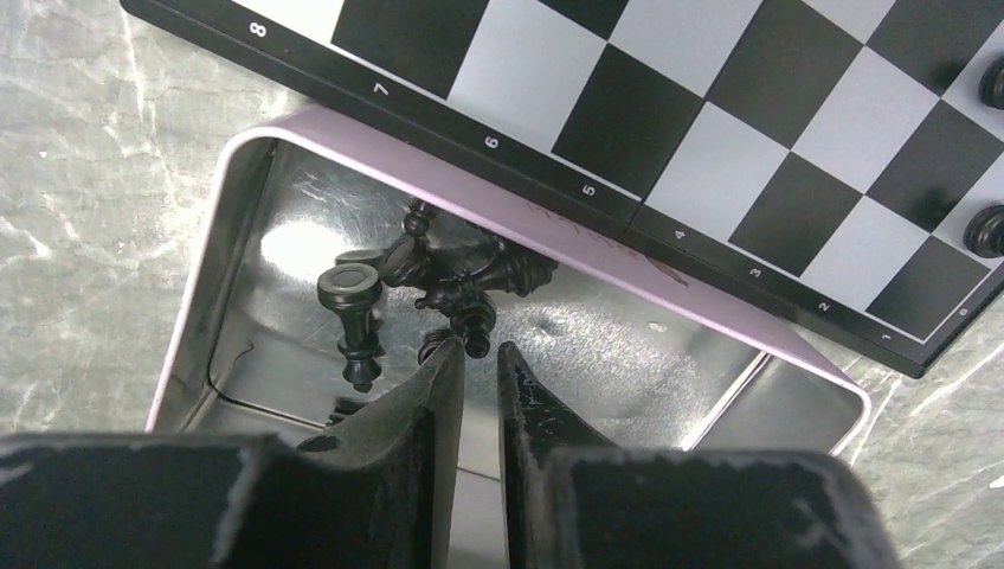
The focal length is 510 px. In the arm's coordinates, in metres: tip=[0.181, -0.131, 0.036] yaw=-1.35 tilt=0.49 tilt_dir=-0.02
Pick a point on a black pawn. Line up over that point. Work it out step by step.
Black pawn: pixel (349, 289)
Going straight down, the gripper lands at: (475, 321)
Gap right in the picture ≈ -0.038 m
Gap up in the picture ≈ 0.015 m
Picture right, in the arm's axes = (cos(yaw), sin(yaw)) = (cos(-1.35), sin(-1.35)) = (0.219, -0.976)
Picture up, in the arm's axes = (-sin(yaw), cos(yaw)) = (0.976, 0.219)
Move = gap right * picture right + gap up * picture up = -0.038 * (0.219, -0.976) + 0.015 * (0.976, 0.219) = (0.006, 0.040) m
Goal = tip + move = (0.181, -0.131) + (0.006, 0.040) = (0.187, -0.091) m
Distance to move = sqrt(0.006^2 + 0.040^2) = 0.040 m
Lined up already (within 0.02 m)? 0.040 >= 0.02, so no
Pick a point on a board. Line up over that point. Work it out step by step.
Board: pixel (765, 135)
Going straight down, the gripper lands at: (475, 321)
Gap right in the picture ≈ 0.085 m
Gap up in the picture ≈ 0.058 m
Picture right, in the arm's axes = (cos(yaw), sin(yaw)) = (cos(-1.35), sin(-1.35)) = (0.219, -0.976)
Picture up, in the arm's axes = (-sin(yaw), cos(yaw)) = (0.976, 0.219)
Move = gap right * picture right + gap up * picture up = 0.085 * (0.219, -0.976) + 0.058 * (0.976, 0.219) = (0.075, -0.070) m
Goal = tip + move = (0.181, -0.131) + (0.075, -0.070) = (0.256, -0.201) m
Distance to move = sqrt(0.075^2 + (-0.070)^2) = 0.103 m
Lined up already (within 0.02 m)? 0.103 >= 0.02, so no
